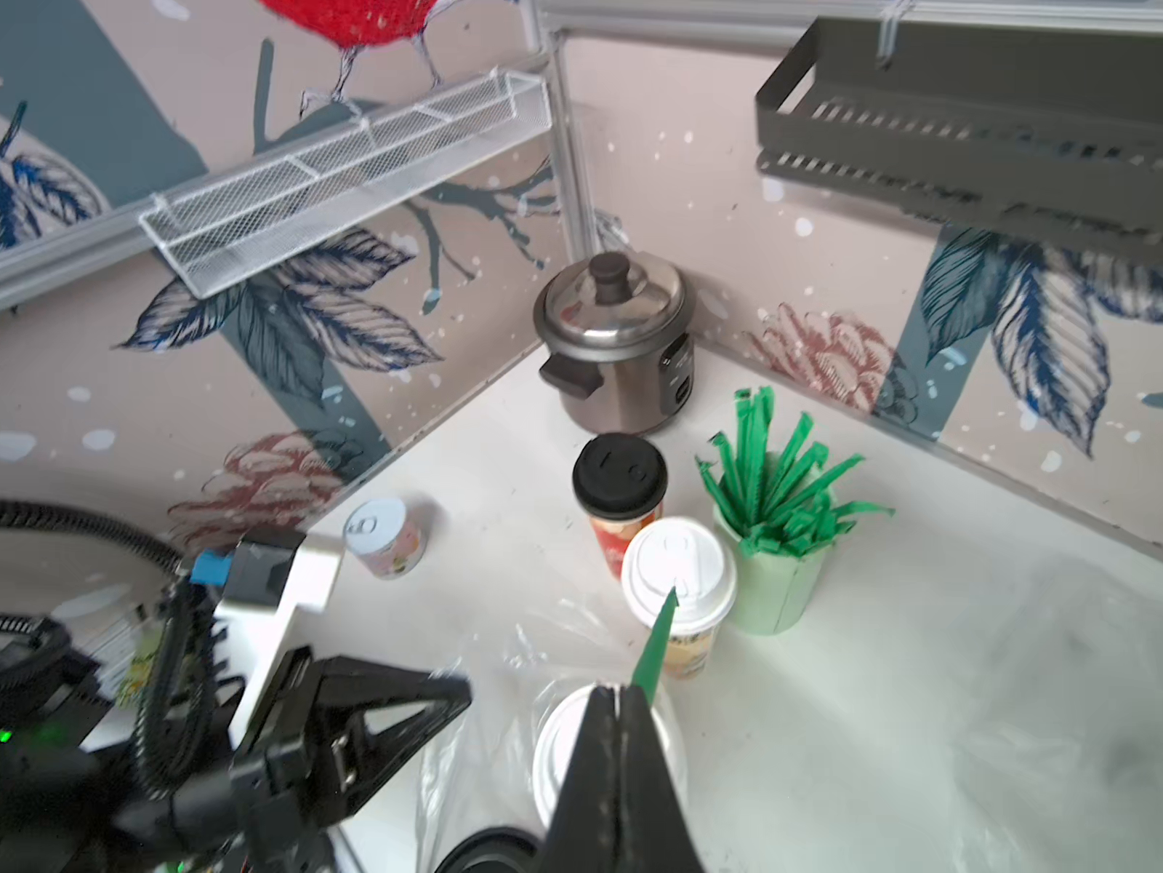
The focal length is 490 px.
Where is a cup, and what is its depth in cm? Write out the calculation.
Pixel: (675, 556)
Opposite edges: (638, 618), (734, 564)
Span in the image = √((734 − 638)² + (618 − 564)²) = 110 px
True span ≈ 8.2 cm
Depth = focal length × true span ÷ span in the image = 490 × 8.2 ÷ 110 = 36.5 cm
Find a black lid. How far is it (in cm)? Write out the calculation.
Pixel: (617, 474)
Opposite edges: (573, 476), (666, 476)
Span in the image = 666 − 573 = 93 px
True span ≈ 8.4 cm
Depth = focal length × true span ÷ span in the image = 490 × 8.4 ÷ 93 = 44.3 cm
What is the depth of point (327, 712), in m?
0.25
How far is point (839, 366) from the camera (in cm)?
70.6
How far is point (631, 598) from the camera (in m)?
0.38
